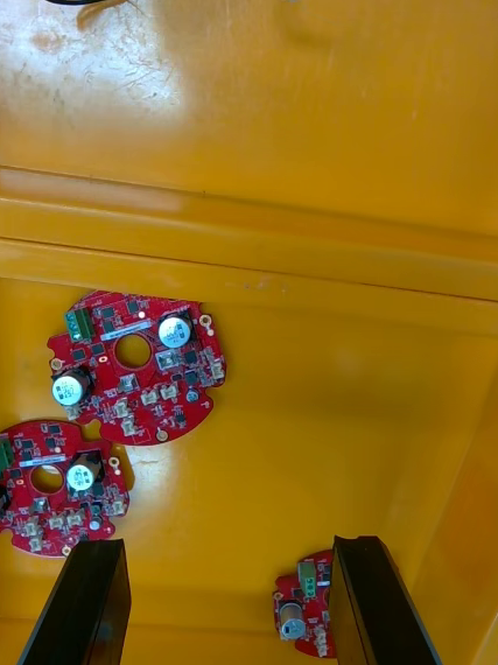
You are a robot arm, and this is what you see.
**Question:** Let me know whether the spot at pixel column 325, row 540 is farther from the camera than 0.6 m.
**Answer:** No.

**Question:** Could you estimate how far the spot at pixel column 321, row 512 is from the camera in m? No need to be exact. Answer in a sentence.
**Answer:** That's 0.30 m.

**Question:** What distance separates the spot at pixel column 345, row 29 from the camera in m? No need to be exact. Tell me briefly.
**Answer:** Approximately 0.20 m.

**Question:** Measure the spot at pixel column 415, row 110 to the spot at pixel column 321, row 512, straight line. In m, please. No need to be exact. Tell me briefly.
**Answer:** Roughly 0.24 m in a straight line.

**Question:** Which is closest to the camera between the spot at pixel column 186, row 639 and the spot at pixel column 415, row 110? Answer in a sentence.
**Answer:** The spot at pixel column 415, row 110 is the nearer one.

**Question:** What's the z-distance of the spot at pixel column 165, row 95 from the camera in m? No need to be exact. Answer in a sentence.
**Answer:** The depth is 0.21 m.

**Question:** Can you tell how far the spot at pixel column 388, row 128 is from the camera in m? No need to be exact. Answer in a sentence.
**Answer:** Its depth is about 0.22 m.

